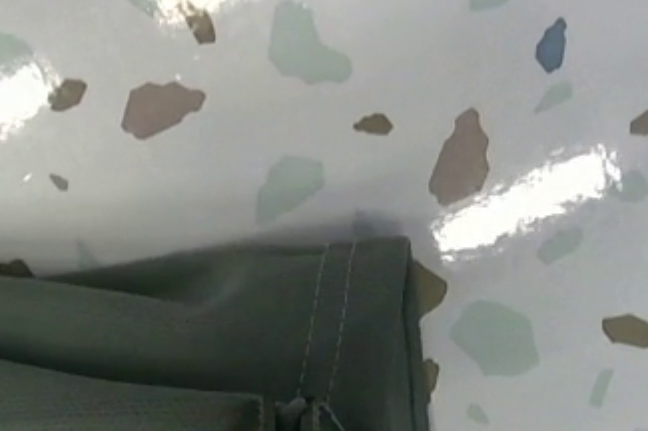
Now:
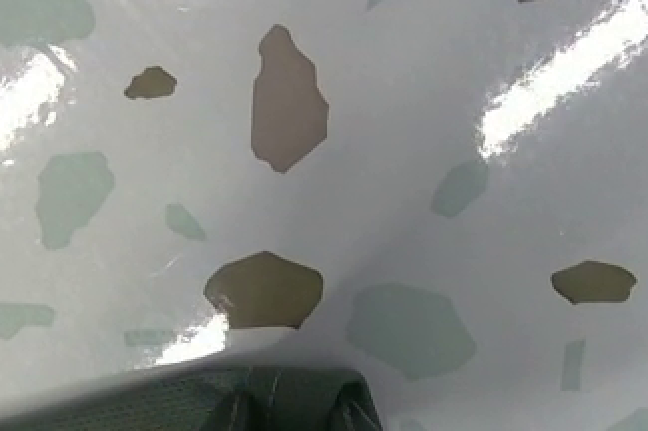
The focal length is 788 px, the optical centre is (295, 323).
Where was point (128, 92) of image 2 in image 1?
[356, 126]
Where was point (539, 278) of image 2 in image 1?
[594, 319]
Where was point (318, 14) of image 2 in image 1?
[500, 109]
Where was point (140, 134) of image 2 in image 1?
[354, 157]
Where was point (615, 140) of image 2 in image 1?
out of view
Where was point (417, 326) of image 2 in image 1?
[503, 336]
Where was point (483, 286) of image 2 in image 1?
[555, 317]
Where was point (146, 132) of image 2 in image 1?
[359, 156]
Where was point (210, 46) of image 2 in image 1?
[423, 111]
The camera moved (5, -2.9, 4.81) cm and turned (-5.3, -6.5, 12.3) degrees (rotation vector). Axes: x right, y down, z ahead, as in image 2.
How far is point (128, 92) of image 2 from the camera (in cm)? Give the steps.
In image 1: (356, 126)
Lens distortion: small
Without the rotation = (356, 126) rotated by (5.3, 6.5, -12.3) degrees = (396, 25)
Disparity in x = 396 − 128 = 268 px
Pixels from centre = 396 − 295 = 101 px
Depth = (focal length × move right − pixels from centre × move ahead) ÷ disparity = (788 × 5 − 101 × 4.81) ÷ 268 = (3940 − 485.81) ÷ 268 = 3454.19 ÷ 268 = 12.9 cm
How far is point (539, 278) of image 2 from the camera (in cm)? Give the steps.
In image 1: (594, 319)
Lens distortion: small
Without the rotation = (594, 319) rotated by (5.3, 6.5, -12.3) degrees = (687, 167)
Disparity in x = 687 − 539 = 148 px
Pixels from centre = 687 − 295 = 392 px
Depth = (focal length × move right − pixels from centre × move ahead) ÷ disparity = (788 × 5 − 392 × 4.81) ÷ 148 = (3940 − 1885.52) ÷ 148 = 2054.48 ÷ 148 = 13.9 cm
